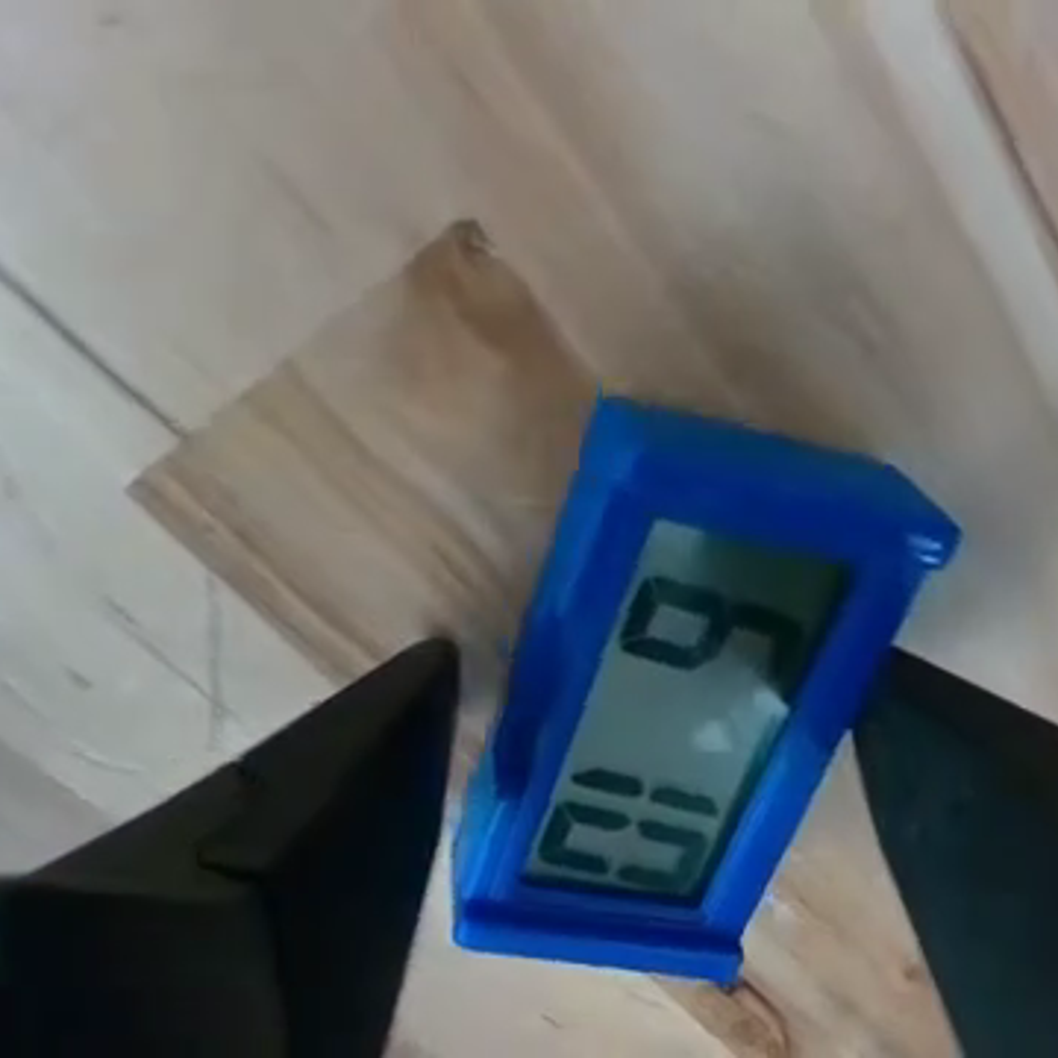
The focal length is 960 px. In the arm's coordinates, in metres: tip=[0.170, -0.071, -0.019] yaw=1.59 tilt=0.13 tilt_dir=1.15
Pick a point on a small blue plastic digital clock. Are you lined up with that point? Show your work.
Small blue plastic digital clock: pixel (689, 706)
Going straight down, the gripper lands at: (649, 704)
Offset right in the picture: about -0.001 m
Offset up in the picture: about 0.013 m
Picture right, in the arm's axes = (cos(yaw), sin(yaw)) = (cos(1.59), sin(1.59)) = (-0.019, 1.000)
Picture up, in the arm's axes = (-sin(yaw), cos(yaw)) = (-1.000, -0.019)
Move = offset right * picture right + offset up * picture up = -0.001 * (-0.019, 1.000) + 0.013 * (-1.000, -0.019) = (-0.013, -0.001) m
Goal = tip + move = (0.170, -0.071) + (-0.013, -0.001) = (0.157, -0.072) m
Distance to move = sqrt((-0.013)^2 + (-0.001)^2) = 0.013 m
Lined up (within 0.02 m)? 0.013 < 0.02, so yes
